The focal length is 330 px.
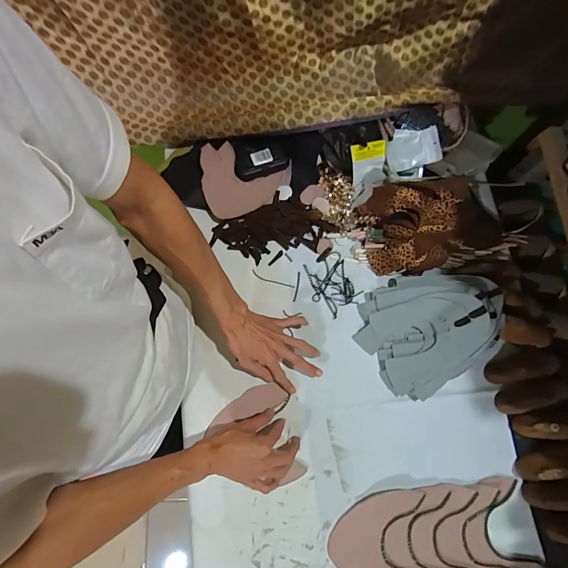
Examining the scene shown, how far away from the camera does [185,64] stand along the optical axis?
66.0 cm

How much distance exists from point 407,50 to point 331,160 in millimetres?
274

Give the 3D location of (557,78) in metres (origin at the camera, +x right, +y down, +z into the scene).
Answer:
(0.634, -0.475, 0.784)

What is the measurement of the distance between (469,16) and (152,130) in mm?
631

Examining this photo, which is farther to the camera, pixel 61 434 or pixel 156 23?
pixel 156 23

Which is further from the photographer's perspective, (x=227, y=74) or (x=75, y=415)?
(x=227, y=74)

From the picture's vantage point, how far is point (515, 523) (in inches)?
22.10

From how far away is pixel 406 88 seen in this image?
724 mm

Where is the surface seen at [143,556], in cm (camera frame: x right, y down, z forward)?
(-51.1, 99.0, 119.0)

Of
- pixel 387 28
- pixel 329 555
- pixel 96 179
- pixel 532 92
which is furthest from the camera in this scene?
pixel 532 92

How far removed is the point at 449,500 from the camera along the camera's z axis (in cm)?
56.2

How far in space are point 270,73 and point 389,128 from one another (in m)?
0.273

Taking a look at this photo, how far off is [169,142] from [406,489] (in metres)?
0.800

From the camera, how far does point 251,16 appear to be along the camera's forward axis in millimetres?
581

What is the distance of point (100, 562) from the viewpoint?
1.172 metres

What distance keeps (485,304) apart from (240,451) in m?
0.472

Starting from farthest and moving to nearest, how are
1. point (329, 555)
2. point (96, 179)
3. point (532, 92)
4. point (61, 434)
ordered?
point (532, 92) → point (329, 555) → point (96, 179) → point (61, 434)

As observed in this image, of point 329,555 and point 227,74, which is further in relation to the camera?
point 227,74

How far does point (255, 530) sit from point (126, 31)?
883 millimetres

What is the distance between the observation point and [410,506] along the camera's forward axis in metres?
0.562

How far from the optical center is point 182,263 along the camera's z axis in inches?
17.33

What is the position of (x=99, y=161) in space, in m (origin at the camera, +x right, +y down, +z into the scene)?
(-0.163, -0.109, 0.298)

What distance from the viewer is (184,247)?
1.401ft
